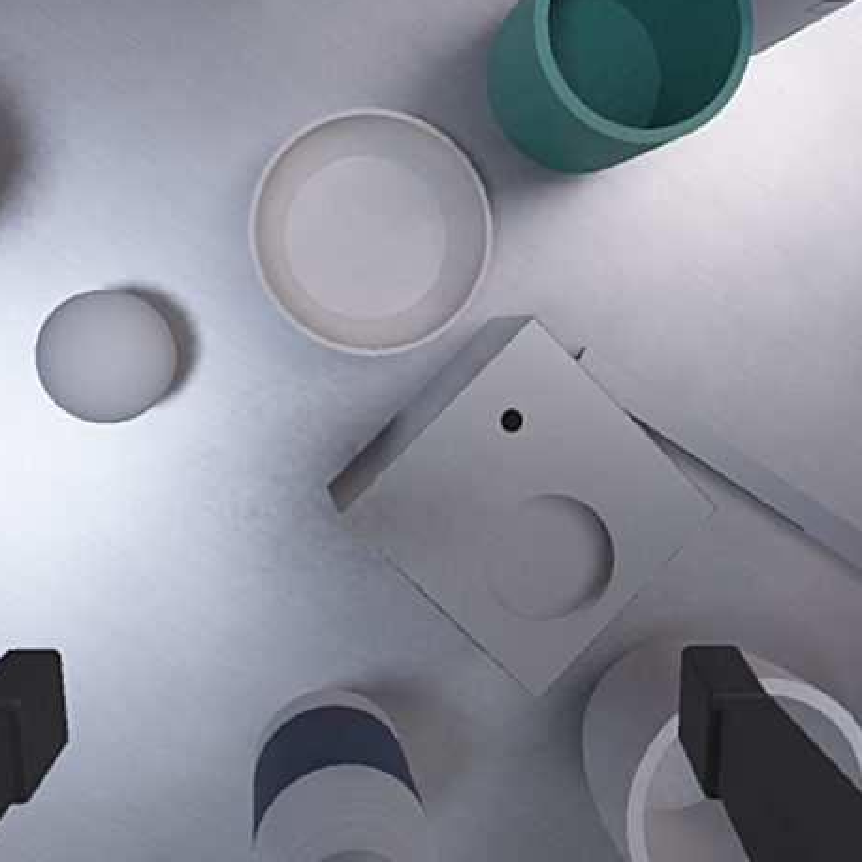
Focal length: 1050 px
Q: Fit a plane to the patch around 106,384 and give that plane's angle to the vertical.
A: Around 67 degrees
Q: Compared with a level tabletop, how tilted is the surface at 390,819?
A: Around 61 degrees
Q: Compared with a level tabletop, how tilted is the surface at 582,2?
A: Around 1 degree
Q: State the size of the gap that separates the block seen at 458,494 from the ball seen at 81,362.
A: Around 6 centimeters
